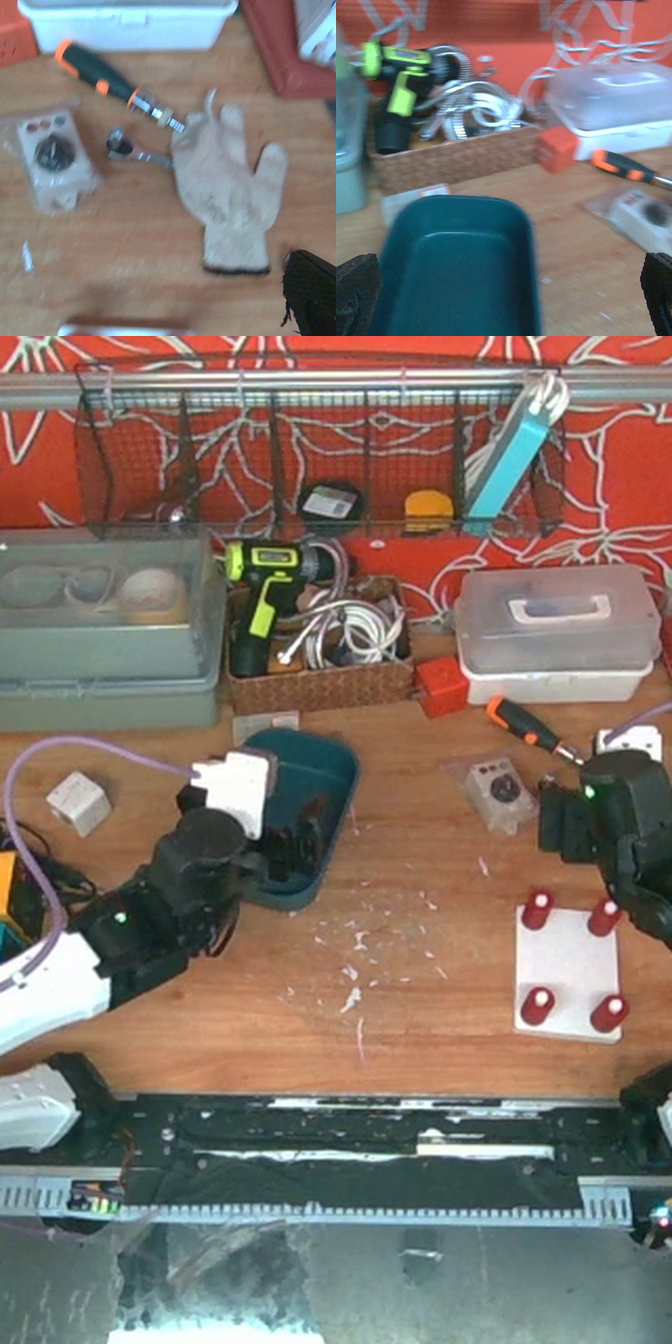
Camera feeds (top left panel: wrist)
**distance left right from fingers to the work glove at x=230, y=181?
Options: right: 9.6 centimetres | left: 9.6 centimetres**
right: 9.6 centimetres

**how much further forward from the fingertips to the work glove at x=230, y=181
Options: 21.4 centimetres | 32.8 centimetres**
21.4 centimetres

